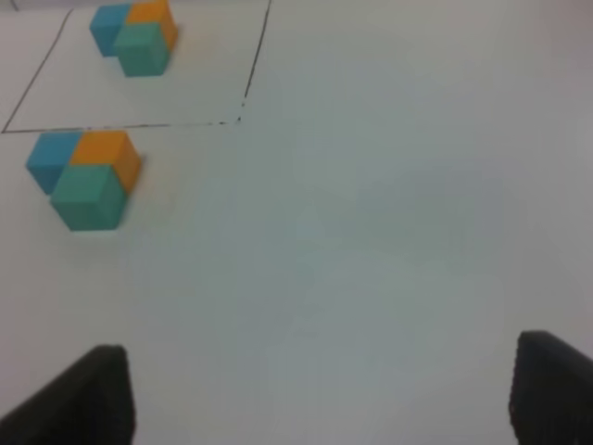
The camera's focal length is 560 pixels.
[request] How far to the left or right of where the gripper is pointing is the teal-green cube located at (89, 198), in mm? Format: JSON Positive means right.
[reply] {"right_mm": -158}
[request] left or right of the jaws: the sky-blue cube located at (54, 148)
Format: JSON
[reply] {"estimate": "left"}
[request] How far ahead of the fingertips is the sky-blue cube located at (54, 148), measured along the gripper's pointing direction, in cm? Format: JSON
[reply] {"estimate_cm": 38.5}
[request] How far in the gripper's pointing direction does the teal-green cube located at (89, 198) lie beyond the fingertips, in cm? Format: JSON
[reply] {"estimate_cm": 32.8}
